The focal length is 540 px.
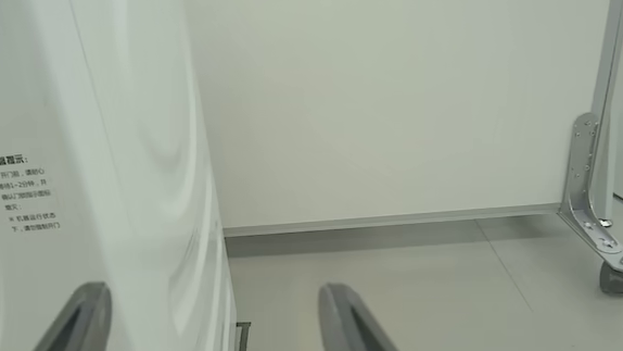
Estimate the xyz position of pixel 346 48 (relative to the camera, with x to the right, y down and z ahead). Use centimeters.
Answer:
(4.5, -17.2, 79.4)

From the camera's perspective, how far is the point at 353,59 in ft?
2.629

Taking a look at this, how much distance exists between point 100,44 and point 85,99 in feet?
0.150

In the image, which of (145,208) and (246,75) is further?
(246,75)

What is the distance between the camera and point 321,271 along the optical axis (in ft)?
2.908

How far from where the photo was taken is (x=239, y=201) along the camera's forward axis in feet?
2.881

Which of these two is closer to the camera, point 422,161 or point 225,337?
point 225,337

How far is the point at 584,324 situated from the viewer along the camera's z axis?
748 mm

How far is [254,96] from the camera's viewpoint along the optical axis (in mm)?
808

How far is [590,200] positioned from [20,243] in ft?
2.869

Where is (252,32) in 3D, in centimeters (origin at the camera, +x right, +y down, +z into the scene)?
(-8.3, -19.7, 77.2)

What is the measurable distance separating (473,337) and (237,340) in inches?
12.19

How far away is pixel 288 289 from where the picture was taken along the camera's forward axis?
0.843m

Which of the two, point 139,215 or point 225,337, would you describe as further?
point 225,337

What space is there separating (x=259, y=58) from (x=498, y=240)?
0.488m

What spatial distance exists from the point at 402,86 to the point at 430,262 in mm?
280

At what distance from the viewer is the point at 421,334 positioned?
73.9cm

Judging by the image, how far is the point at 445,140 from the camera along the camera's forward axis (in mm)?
864

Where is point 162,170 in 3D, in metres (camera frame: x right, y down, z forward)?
(-0.111, -0.005, 0.397)

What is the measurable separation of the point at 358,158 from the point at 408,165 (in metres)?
0.076

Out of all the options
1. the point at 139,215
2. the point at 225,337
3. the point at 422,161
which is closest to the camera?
the point at 139,215

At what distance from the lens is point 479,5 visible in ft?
2.588

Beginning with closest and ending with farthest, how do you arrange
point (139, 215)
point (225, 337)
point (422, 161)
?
point (139, 215)
point (225, 337)
point (422, 161)
